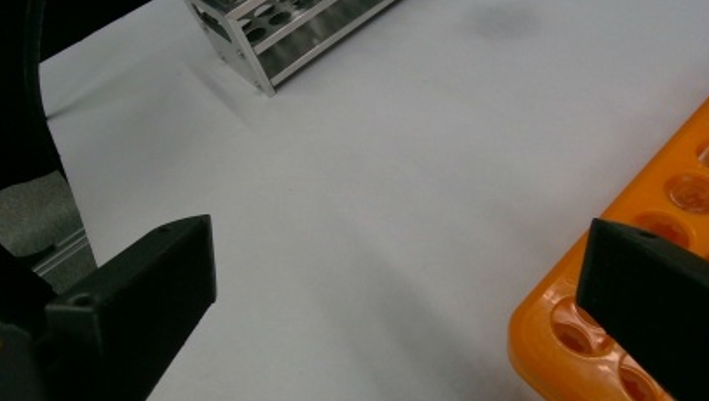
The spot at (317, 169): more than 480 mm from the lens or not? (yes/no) no
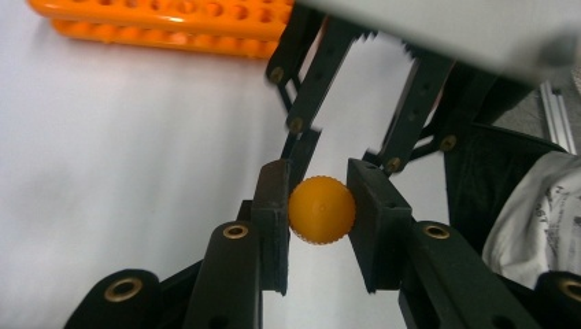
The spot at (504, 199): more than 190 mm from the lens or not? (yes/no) yes
